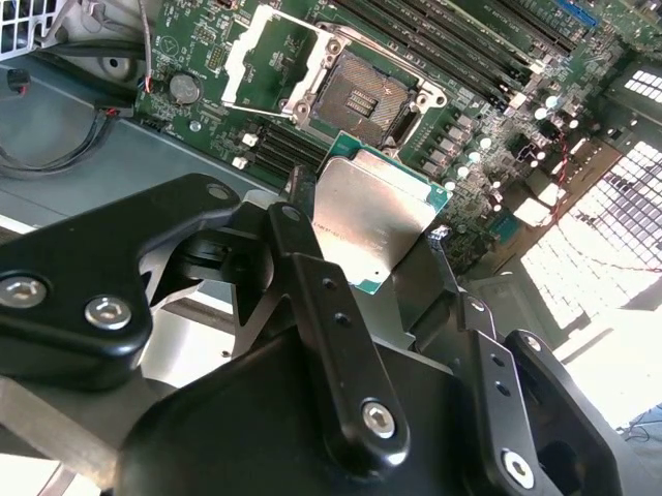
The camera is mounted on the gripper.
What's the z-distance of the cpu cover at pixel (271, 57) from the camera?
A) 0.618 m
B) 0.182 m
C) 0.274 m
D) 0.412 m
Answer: C) 0.274 m
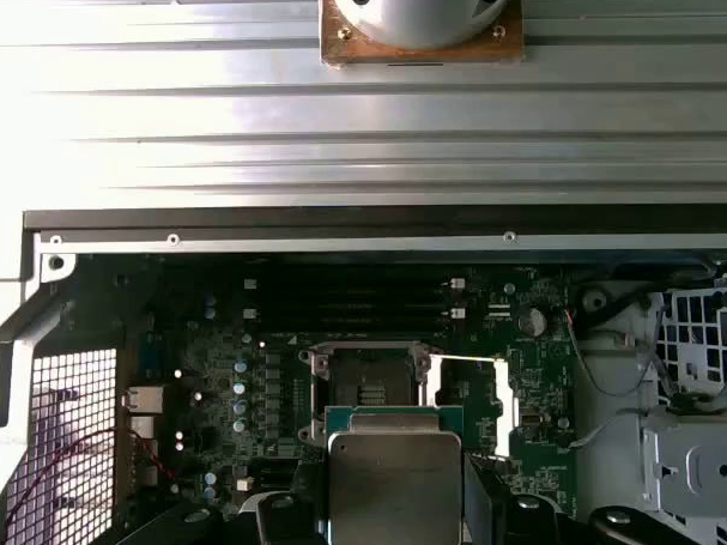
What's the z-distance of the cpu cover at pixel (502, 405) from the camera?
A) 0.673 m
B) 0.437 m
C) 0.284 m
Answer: C) 0.284 m
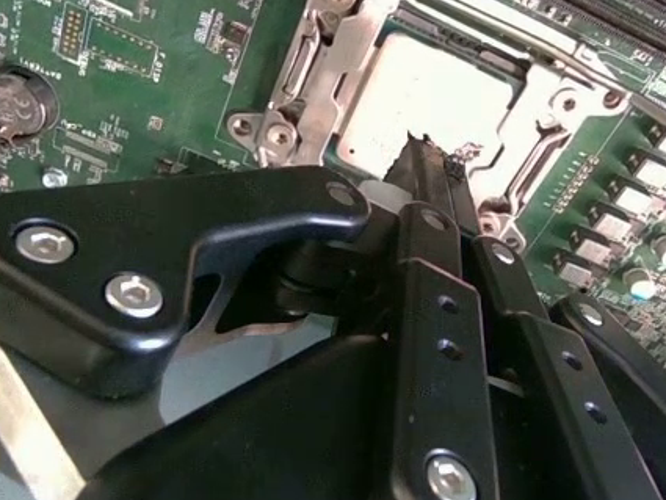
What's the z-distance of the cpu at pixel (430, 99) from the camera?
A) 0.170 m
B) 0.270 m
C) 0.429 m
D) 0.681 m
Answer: A) 0.170 m
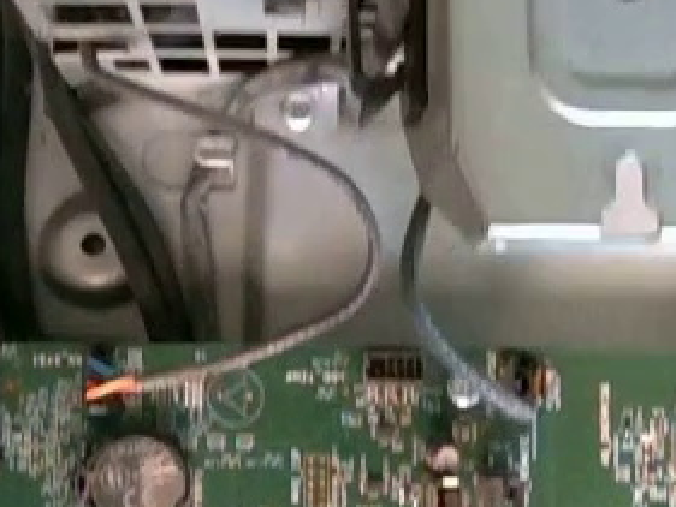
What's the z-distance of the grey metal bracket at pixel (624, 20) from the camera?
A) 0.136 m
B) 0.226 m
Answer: A) 0.136 m
